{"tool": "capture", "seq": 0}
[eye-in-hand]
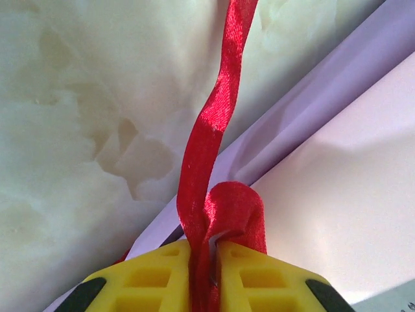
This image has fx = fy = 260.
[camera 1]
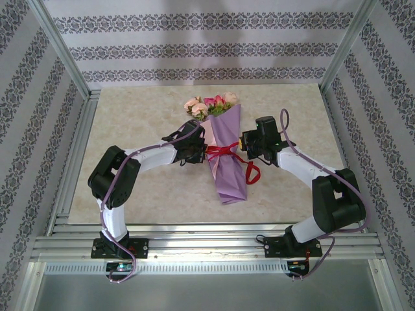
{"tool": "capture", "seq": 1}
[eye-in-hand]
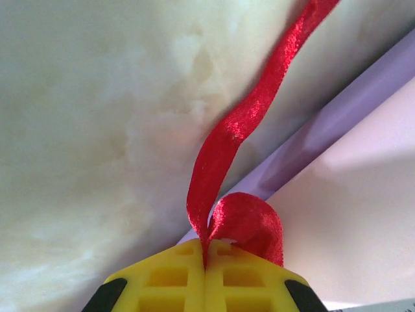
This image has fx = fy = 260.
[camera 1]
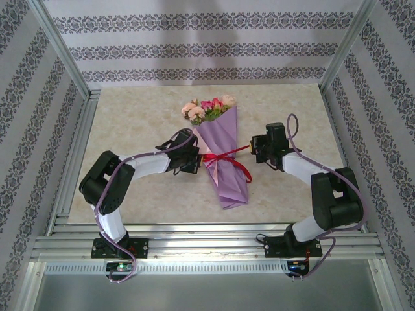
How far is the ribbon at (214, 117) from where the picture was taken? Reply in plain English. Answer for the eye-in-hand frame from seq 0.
3.6 inches from the camera.

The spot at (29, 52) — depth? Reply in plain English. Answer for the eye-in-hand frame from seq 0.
It's about 2.6 inches away.

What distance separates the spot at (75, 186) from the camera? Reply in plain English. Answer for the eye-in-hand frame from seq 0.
The depth is 4.0 inches.

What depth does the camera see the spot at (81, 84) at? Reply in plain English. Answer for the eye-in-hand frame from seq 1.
It's about 2.5 inches away.

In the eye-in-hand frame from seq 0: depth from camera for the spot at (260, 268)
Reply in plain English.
It's about 2.8 inches away.

